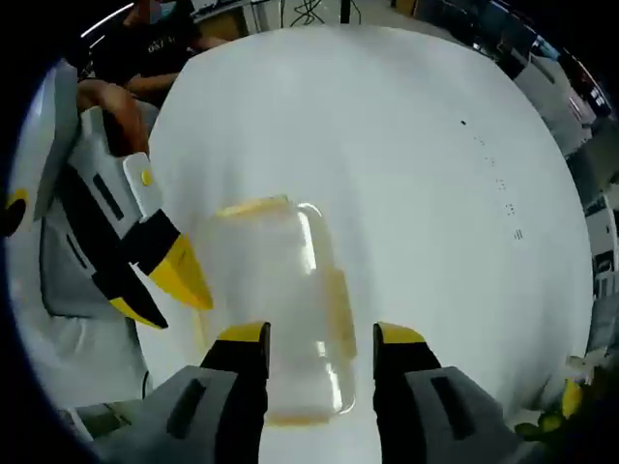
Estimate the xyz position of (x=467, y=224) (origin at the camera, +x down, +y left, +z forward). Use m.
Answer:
(-0.014, -0.193, 0.211)

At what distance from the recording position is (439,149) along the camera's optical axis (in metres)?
0.238

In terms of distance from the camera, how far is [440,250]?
205mm

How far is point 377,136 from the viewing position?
0.243m

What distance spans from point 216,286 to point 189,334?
0.256ft

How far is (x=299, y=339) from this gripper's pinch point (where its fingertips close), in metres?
0.087

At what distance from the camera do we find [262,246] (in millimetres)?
214

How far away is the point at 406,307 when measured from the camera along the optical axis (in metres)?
0.193

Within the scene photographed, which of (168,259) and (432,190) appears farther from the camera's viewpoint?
(432,190)

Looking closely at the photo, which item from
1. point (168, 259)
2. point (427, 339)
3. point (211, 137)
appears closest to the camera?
point (168, 259)

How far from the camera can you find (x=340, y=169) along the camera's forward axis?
9.12 inches

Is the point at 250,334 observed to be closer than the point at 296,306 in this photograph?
Yes

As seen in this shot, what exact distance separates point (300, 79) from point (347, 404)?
47.8cm

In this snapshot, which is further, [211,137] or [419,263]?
[211,137]

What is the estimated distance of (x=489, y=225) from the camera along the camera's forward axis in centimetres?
21.0

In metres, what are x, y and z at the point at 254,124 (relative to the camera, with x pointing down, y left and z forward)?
(-0.161, 0.090, 0.255)

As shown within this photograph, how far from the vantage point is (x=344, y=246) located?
0.211 m

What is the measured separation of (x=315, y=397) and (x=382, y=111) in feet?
1.269

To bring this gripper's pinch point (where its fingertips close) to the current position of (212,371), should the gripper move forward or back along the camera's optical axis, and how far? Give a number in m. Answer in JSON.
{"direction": "back", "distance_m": 0.076}

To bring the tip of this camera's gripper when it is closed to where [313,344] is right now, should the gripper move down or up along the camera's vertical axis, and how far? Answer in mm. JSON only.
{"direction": "down", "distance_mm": 57}

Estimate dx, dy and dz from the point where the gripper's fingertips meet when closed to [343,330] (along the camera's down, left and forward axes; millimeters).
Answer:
(41, -16, 64)

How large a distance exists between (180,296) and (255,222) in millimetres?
137

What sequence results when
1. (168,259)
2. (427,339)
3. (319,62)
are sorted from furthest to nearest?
(319,62), (427,339), (168,259)

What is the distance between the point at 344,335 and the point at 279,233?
0.128 metres

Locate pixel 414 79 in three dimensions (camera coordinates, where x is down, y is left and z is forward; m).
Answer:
(-0.306, -0.191, 0.281)

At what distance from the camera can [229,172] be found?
0.237m

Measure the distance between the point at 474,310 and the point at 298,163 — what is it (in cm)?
28.7
